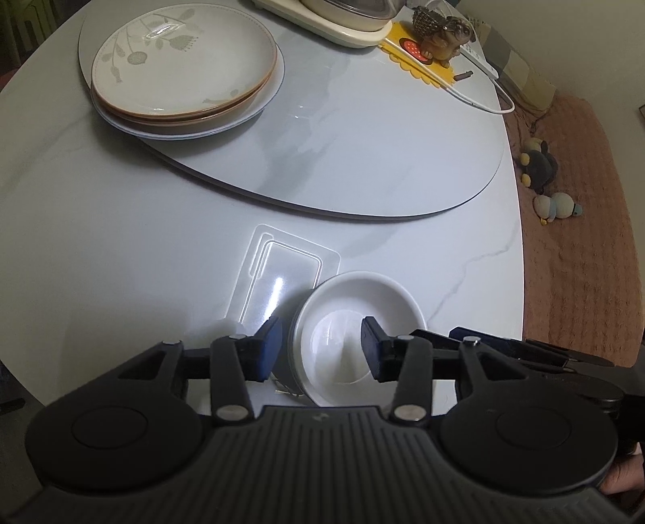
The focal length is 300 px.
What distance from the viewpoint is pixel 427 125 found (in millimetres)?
388

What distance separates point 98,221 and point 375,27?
1.410ft

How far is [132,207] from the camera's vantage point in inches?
9.52

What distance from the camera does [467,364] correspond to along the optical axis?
81 mm

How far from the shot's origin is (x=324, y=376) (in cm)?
24.6

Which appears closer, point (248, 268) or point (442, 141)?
point (248, 268)

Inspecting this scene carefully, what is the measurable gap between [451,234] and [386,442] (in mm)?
367

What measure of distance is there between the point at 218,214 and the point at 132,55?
208 millimetres

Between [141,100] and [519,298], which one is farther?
[519,298]

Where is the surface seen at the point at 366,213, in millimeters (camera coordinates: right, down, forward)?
(44, -40, 307)

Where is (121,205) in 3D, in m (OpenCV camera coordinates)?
(-0.190, -0.045, 0.238)

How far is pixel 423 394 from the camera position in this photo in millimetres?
68

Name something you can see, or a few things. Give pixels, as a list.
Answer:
- small white ceramic bowl [355, 334]

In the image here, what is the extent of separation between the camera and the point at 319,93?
12.90 inches

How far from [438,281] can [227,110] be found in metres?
0.295

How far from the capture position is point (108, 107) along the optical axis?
185 millimetres

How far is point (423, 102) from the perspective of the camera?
0.401m
